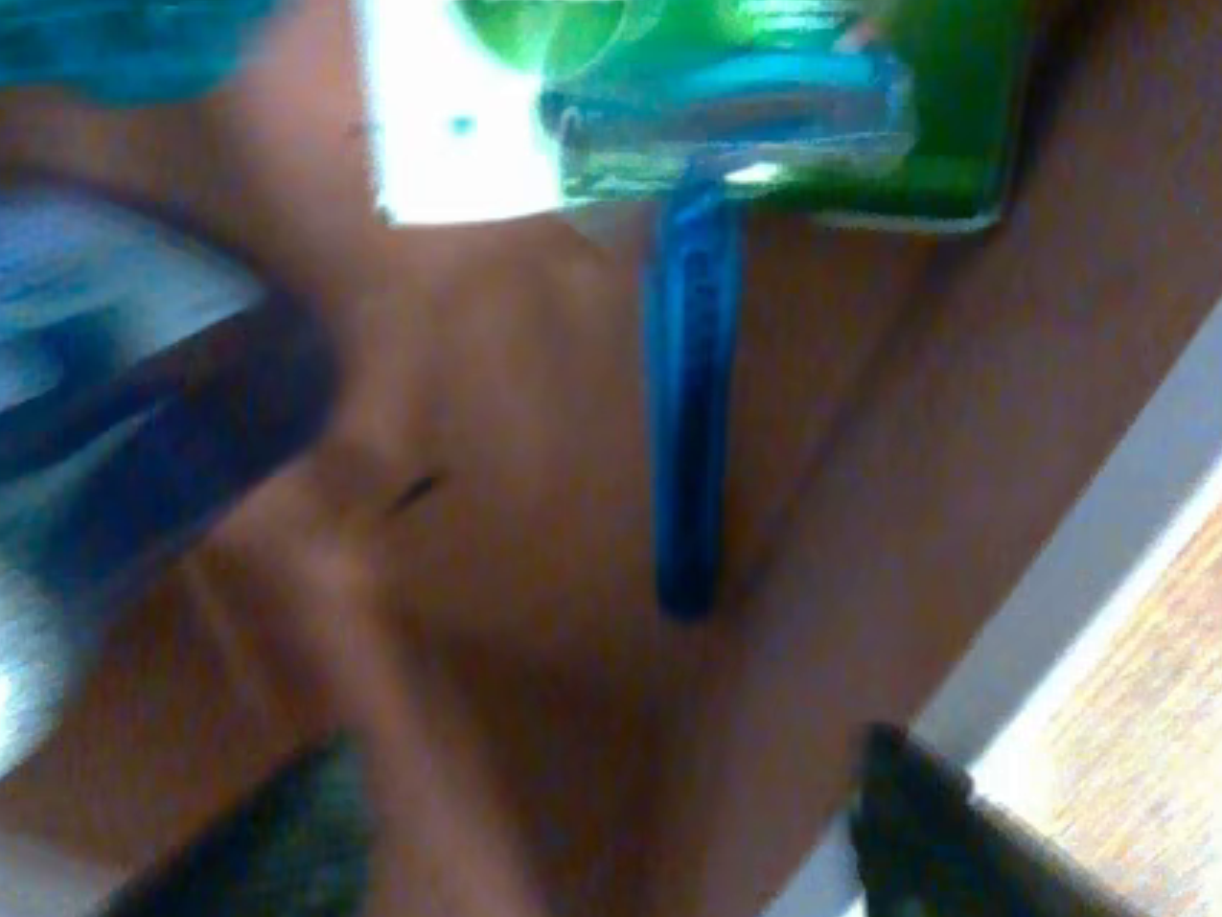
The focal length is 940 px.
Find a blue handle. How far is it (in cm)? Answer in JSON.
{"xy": [694, 274], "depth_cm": 14.5}
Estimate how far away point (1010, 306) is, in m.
0.116
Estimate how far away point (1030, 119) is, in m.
0.137
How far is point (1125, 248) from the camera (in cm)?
9.4
